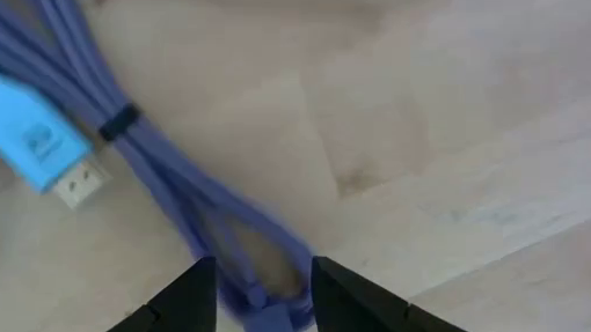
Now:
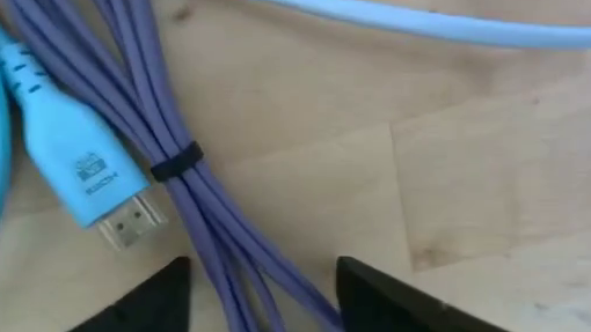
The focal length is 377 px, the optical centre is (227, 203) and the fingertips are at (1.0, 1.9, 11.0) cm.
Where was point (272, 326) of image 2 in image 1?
[235, 255]
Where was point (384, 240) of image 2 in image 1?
[311, 174]
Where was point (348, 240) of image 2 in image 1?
[284, 177]
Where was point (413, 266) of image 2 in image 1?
[340, 194]
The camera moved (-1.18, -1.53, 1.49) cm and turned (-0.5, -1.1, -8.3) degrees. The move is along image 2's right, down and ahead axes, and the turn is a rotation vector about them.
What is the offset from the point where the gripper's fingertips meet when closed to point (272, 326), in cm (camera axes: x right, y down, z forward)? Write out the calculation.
Same point in image 1: (235, 255)
Lens distortion: small
With the camera's turn undone = (235, 255) rotated by (0.5, 1.1, 8.3) degrees = (235, 253)
Disparity in y = 253 - 326 = -73 px
Pixels from centre = 253 - 203 = 50 px
Depth = (focal length * move down - pixels from centre * move ahead) / disparity = (377 * (-1.53) - 50 * 1.49) / (-73) = (-576.81 - 74.5) / (-73) = -651.31 / (-73) = 8.9 cm
Right of the camera = (x - centre x) * depth / focal length = (272 - 227) * 8.9 / 377 = 1.1 cm
Down from the camera = (y - centre y) * depth / focal length = (326 - 203) * 8.9 / 377 = 2.9 cm
Offset = (right, down, depth) - fingertips = (1.1, 2.9, 8.9) - (1.0, 1.9, 11.0) = (0.1, 1.0, -2.1) cm
Between the fingers? yes
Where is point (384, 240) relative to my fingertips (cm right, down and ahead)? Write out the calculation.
Same point in image 1: (311, 174)
Lens distortion: small
With the camera's turn undone = (311, 174) rotated by (0.5, 1.1, 8.3) degrees = (322, 184)
Disparity in x = 322 - 384 = -62 px
Pixels from centre = 322 - 227 = 95 px
Depth = (focal length * move right - pixels from centre * move ahead) / disparity = (377 * (-1.18) - 95 * 1.49) / (-62) = (-444.86 - 141.55) / (-62) = -586.41 / (-62) = 9.5 cm
Right of the camera = (x - centre x) * depth / focal length = (384 - 227) * 9.5 / 377 = 4.0 cm
Down from the camera = (y - centre y) * depth / focal length = (240 - 203) * 9.5 / 377 = 0.9 cm
Offset = (right, down, depth) - fingertips = (4.0, 0.9, 9.5) - (1.0, 1.9, 11.0) = (3.0, -1.0, -1.5) cm
Between the fingers? maybe
